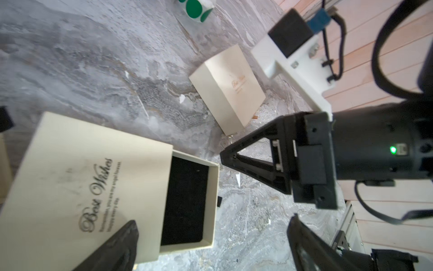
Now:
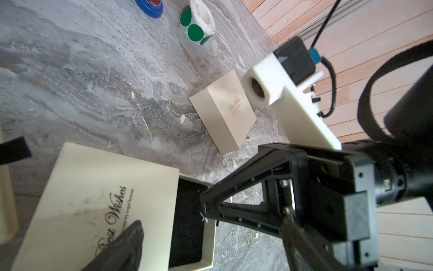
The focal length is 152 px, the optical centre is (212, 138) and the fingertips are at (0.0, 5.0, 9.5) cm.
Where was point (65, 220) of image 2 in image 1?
[47, 188]
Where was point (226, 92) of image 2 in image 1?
[228, 68]
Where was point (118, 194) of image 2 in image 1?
[104, 166]
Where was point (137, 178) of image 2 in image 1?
[124, 151]
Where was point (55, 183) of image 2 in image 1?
[36, 151]
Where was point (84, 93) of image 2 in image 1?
[76, 72]
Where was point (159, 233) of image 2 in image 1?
[149, 206]
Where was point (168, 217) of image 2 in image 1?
[160, 192]
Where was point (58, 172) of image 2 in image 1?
[37, 140]
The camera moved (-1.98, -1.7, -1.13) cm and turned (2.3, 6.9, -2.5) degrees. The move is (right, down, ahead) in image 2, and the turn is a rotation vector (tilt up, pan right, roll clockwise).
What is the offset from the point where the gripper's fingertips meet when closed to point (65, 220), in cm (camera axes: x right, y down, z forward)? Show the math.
Match in image 1: (47, 188)
Lens distortion: small
Corrected for the turn = (47, 188) rotated by (-2.3, -6.9, 2.5) degrees = (-5, 195)
Shift in x = -5 - 65 = -70 px
Pixels from centre = -5 - 212 = -217 px
Depth = (focal length × move right - pixels from centre × move ahead) / shift = (152 × (-1.98) - (-217) × (-1.13)) / (-70) = (-300.96 - 245.21) / (-70) = -546.17 / (-70) = 7.8 cm
Right of the camera ≈ -7.6 cm
Down from the camera ≈ 4.0 cm
From the fingertips = (right, down, depth) - fingertips = (-7.6, 4.0, 7.8) - (0.0, 5.0, 9.5) = (-7.6, -1.0, -1.7) cm
Is that point where the fingertips would close? no
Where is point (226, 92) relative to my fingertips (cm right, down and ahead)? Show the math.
Match in image 1: (228, 68)
Lens distortion: small, but non-square pixels can throw off triangulation
Depth by eye ≈ 21.7 cm
Right of the camera ≈ 2.0 cm
Down from the camera ≈ -6.2 cm
From the fingertips = (right, down, depth) - fingertips = (2.0, -6.2, 21.7) - (0.0, 5.0, 9.5) = (2.0, -11.2, 12.2) cm
Is that point where the fingertips would close? no
